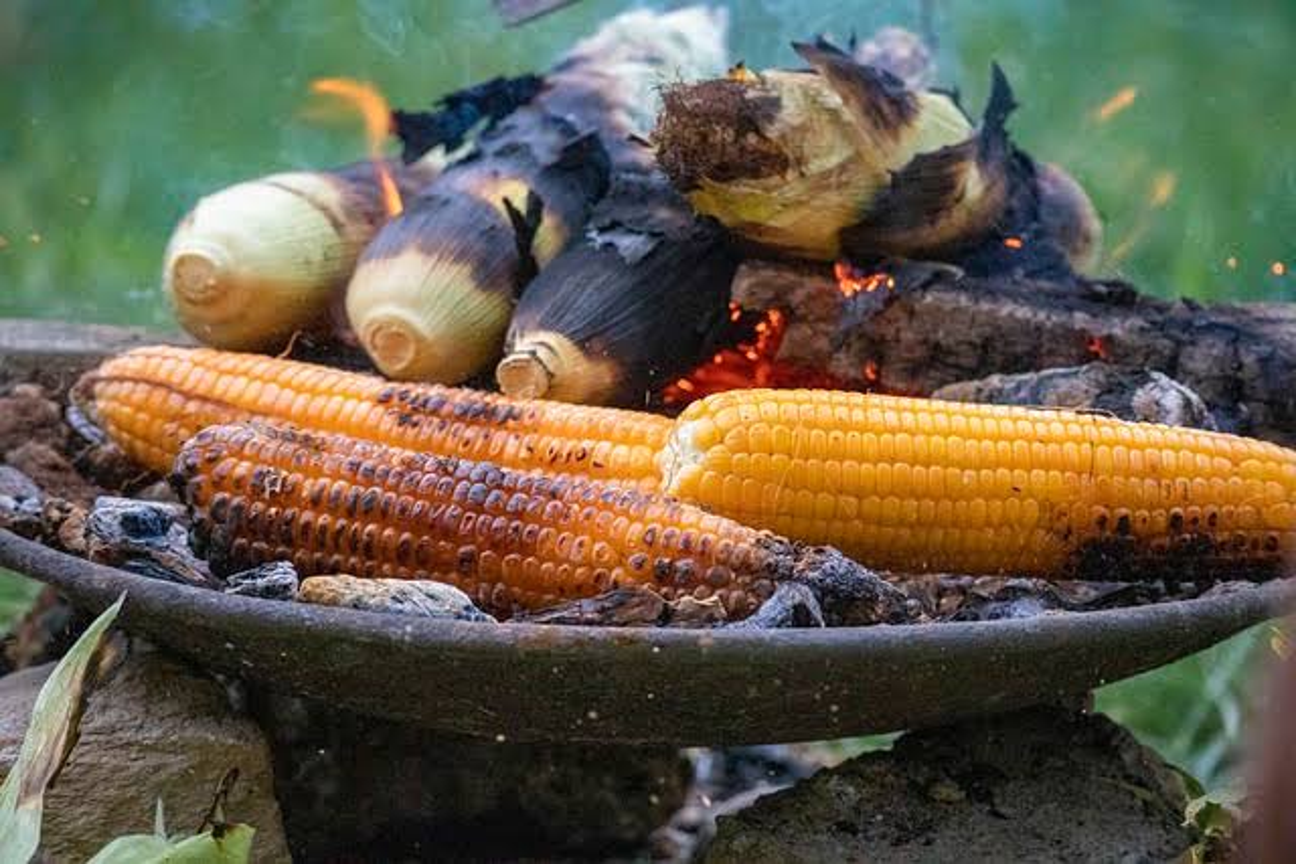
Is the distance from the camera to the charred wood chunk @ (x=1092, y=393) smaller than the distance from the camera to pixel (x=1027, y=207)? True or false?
true

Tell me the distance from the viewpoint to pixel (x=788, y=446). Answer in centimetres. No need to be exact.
57

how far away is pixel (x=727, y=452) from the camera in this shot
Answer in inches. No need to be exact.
22

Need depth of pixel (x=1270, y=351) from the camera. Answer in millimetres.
668

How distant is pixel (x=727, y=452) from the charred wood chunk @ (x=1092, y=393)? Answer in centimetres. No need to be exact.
13

